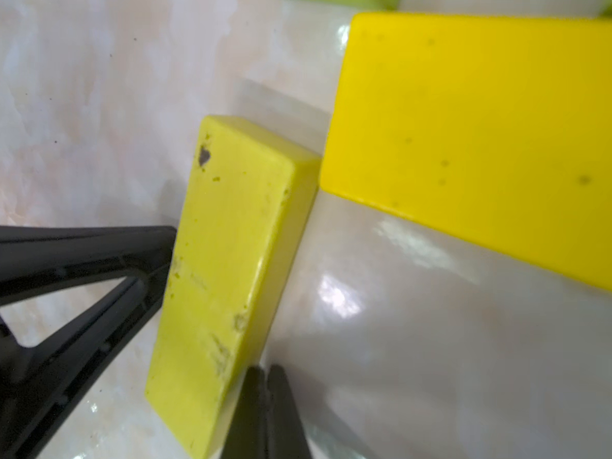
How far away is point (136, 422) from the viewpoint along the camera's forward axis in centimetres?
14.5

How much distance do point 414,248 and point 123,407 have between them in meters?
0.143

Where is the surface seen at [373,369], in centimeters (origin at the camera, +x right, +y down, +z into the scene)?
(1.5, 2.9, 8.3)

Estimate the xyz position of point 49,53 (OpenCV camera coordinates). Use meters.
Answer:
(-0.112, -0.072, 0.135)

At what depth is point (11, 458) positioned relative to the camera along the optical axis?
0.078m

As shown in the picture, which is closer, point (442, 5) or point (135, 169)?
point (442, 5)

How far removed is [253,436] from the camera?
0.240ft

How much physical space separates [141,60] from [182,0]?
25 millimetres

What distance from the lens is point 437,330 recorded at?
74 mm

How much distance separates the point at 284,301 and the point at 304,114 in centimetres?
4.5

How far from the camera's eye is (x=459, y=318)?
0.072 m

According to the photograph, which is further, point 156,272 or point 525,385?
point 156,272

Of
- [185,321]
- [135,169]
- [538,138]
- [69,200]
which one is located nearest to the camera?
[538,138]

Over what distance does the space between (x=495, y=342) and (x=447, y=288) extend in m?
0.012

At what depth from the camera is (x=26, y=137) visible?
0.160 m

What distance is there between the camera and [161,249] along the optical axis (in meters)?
0.094

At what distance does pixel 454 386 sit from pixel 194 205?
0.066 meters

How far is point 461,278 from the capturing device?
0.070 m

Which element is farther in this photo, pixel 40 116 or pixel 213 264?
pixel 40 116

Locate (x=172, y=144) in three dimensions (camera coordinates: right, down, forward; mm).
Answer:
(-42, -25, 104)

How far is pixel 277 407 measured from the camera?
80 mm

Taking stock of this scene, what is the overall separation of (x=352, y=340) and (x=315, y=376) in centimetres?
1.5

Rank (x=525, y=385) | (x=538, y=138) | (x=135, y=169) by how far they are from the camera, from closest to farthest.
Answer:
(x=538, y=138) → (x=525, y=385) → (x=135, y=169)
